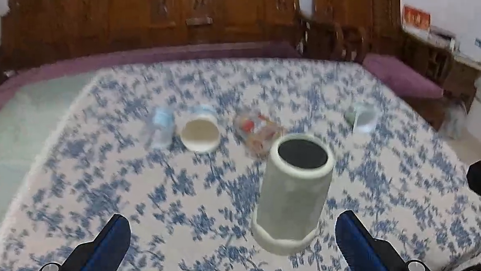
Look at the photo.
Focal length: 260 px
Wiping the photo from its right edge toward its left edge, which gets reached sooner, the small green cup at pixel column 361, row 116 or the white paper cup at pixel column 200, row 132?
1. the white paper cup
2. the small green cup
2

Pushed sideways the short way to the frame's border, which border does the small green cup at pixel column 361, row 116 hit, right or left?
1. left
2. right
2

Using a depth slice that isolates whichever of the pale green cup at pixel column 292, row 193 and the small green cup at pixel column 361, row 116 is nearer, would the slice exclude the small green cup at pixel column 361, row 116?
1. no
2. yes
2

If a robot cleared objects in order of distance from the camera, nearest first, would the pale green cup at pixel column 292, row 193 be cleared before the small green cup at pixel column 361, row 116?
1. yes
2. no
1

In a swap of the pale green cup at pixel column 292, row 193 and the white paper cup at pixel column 200, row 132, is the white paper cup at pixel column 200, row 132's trip across the image toward the right or left?
1. right
2. left
1

If the image were displayed upside down on a monitor, which of the white paper cup at pixel column 200, row 132 or the pale green cup at pixel column 292, row 193 would a viewer see further down the screen?
1. the pale green cup
2. the white paper cup
2

